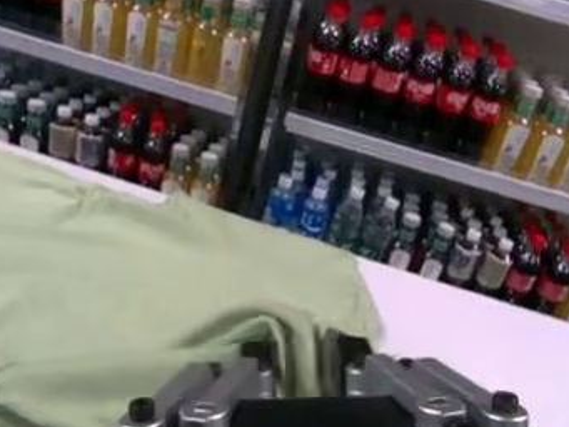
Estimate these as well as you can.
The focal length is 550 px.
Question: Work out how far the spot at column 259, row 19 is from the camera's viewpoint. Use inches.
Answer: 41.7 in

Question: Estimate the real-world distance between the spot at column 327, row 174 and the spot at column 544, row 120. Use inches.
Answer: 19.5 in

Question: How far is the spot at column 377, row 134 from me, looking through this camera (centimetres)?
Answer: 118.7 cm

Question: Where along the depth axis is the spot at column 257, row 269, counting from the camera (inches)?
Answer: 17.8 in

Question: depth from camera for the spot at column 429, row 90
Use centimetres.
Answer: 115.5 cm

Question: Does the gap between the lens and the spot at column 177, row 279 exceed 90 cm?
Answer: no

